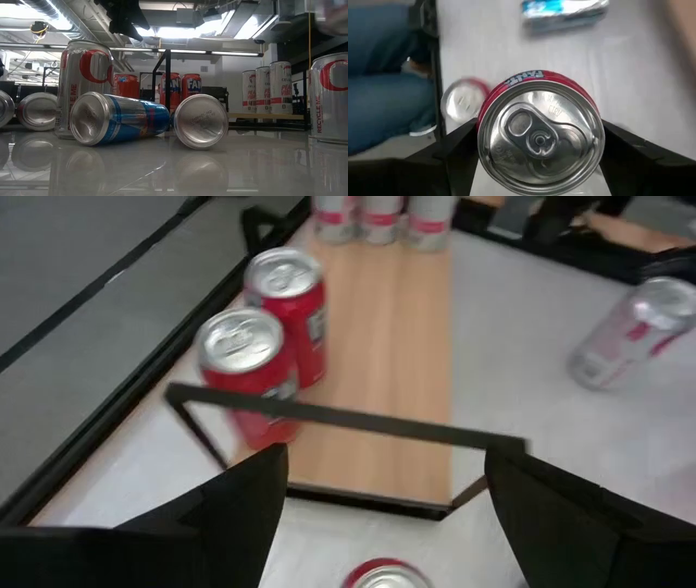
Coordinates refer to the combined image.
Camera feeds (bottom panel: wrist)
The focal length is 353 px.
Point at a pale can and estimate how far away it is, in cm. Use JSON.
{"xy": [633, 330], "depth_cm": 34.8}
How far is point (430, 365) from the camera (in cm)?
37.8
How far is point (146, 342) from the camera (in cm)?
152.1
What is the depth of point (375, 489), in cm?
30.4
